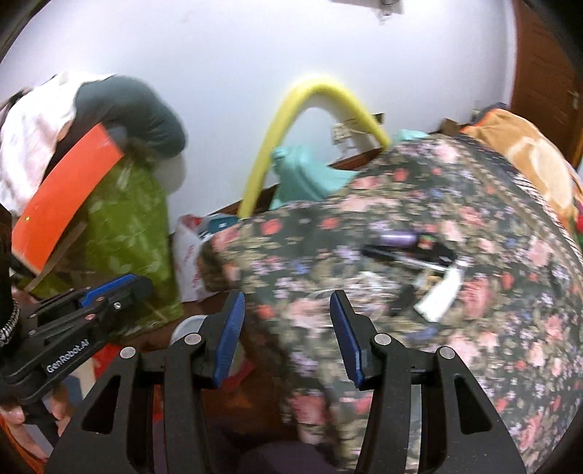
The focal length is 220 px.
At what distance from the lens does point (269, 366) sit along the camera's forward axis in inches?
10.24

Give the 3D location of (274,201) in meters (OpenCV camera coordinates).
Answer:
(-0.037, -0.160, 0.888)

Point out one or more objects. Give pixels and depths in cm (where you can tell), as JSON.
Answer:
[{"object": "floral-cloth table", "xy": [492, 328]}, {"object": "white paper slip", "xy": [442, 295], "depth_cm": 20.9}, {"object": "purple tube", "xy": [397, 239], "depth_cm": 25.6}, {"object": "dark pen", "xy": [397, 257], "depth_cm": 25.5}]

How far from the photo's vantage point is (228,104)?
2.261 feet

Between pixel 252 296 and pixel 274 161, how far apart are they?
1.996 feet

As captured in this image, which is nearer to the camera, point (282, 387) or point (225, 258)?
point (282, 387)

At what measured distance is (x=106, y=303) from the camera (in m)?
0.109

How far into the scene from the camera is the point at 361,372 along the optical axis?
64 mm

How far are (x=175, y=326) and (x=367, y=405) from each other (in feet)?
2.716

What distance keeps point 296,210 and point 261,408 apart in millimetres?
627

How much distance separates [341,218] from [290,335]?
170 mm

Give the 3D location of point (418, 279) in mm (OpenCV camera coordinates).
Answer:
(163, 46, 235)

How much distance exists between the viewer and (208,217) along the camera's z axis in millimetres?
936

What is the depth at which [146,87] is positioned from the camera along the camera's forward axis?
386mm

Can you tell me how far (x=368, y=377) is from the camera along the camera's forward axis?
0.200 ft

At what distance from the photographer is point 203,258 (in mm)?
422

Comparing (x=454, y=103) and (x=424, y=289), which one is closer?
(x=424, y=289)

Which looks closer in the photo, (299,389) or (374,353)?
(374,353)
